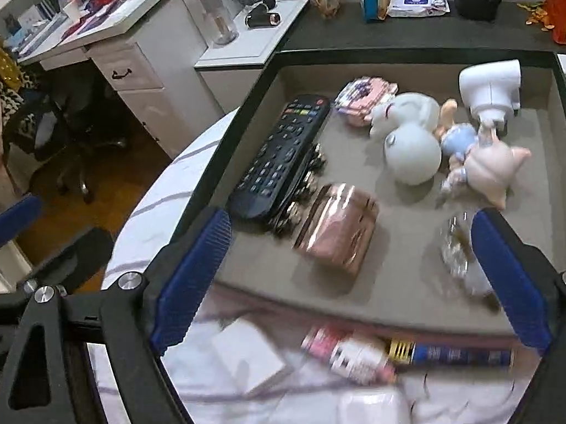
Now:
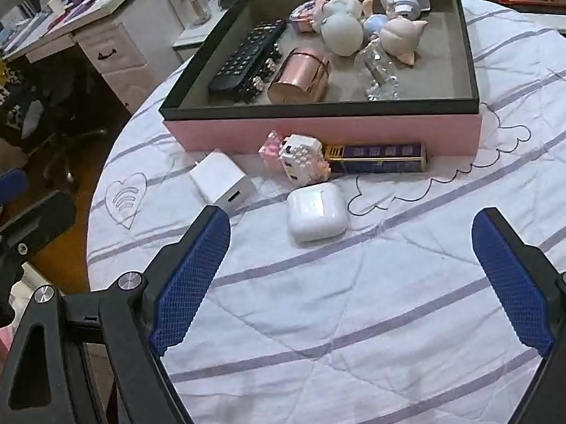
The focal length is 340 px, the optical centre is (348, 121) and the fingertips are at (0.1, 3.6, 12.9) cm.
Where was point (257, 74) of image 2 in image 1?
[293, 197]
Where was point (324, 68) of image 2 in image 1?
[370, 220]
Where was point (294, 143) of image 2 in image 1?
[351, 358]
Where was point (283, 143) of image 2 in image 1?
[336, 351]
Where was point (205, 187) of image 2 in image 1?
[232, 366]
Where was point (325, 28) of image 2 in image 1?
[391, 151]
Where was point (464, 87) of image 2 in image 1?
out of view
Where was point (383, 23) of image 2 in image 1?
[470, 144]
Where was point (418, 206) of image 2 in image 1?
[496, 414]
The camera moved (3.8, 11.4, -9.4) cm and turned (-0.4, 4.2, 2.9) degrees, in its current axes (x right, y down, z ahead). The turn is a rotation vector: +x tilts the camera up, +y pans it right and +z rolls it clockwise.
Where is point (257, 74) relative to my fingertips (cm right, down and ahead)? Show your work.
Same point in image 1: (293, 197)
Lens distortion: small
With the camera's turn undone = (293, 197) rotated by (0.4, -4.2, -2.9) degrees = (271, 199)
Shift in y = 199 - 74 = 125 px
Pixels from centre = 199 - 121 = 78 px
Depth = (focal length · move down - pixels from centre · move ahead) / shift = (340 · 11.4 - 78 · (-9.4)) / 125 = (3876 - (-733.2)) / 125 = 4609.2 / 125 = 36.9 cm
Right of the camera ≈ -10.2 cm
Down from the camera ≈ -5.2 cm
Offset = (right, down, depth) - fingertips = (-10.2, -5.2, 36.9) - (0.1, 3.6, 12.9) = (-10.3, -8.8, 24.0) cm
Between the fingers? no
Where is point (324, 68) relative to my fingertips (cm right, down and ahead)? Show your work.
Same point in image 1: (370, 220)
Lens distortion: small
With the camera's turn undone = (370, 220) rotated by (0.4, -4.2, -2.9) degrees = (350, 217)
Shift in y = 217 - 68 = 149 px
Pixels from centre = 217 - 121 = 96 px
Depth = (focal length · move down - pixels from centre · move ahead) / shift = (340 · 11.4 - 96 · (-9.4)) / 149 = (3876 - (-902.4)) / 149 = 4778.4 / 149 = 32.1 cm
Right of the camera = (x - centre x) · depth / focal length = (324 - 348) · 32.1 / 340 = -2.3 cm
Down from the camera = (y - centre y) · depth / focal length = (68 - 121) · 32.1 / 340 = -5.0 cm
Offset = (right, down, depth) - fingertips = (-2.3, -5.0, 32.1) - (0.1, 3.6, 12.9) = (-2.4, -8.6, 19.2) cm
Between the fingers? no
